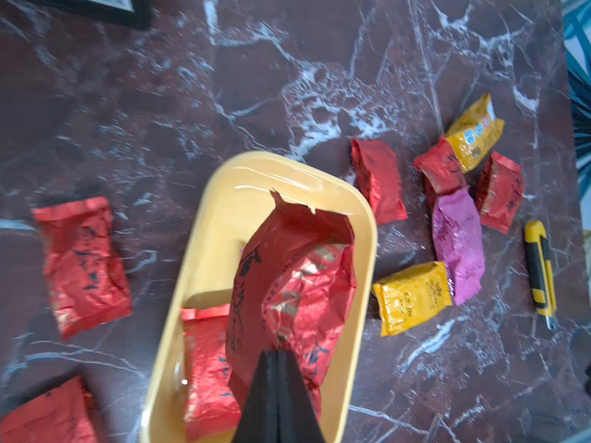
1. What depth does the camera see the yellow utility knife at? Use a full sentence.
Measured from the camera, the yellow utility knife is 404 millimeters away.
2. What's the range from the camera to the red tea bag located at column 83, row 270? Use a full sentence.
The camera depth at the red tea bag located at column 83, row 270 is 201 millimeters.
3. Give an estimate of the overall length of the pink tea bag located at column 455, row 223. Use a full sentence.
In real life, the pink tea bag located at column 455, row 223 is about 137 millimeters long.
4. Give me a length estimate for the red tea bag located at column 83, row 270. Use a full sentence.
At its longest, the red tea bag located at column 83, row 270 measures roughly 95 millimeters.
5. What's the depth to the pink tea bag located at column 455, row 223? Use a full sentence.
Measured from the camera, the pink tea bag located at column 455, row 223 is 322 millimeters away.
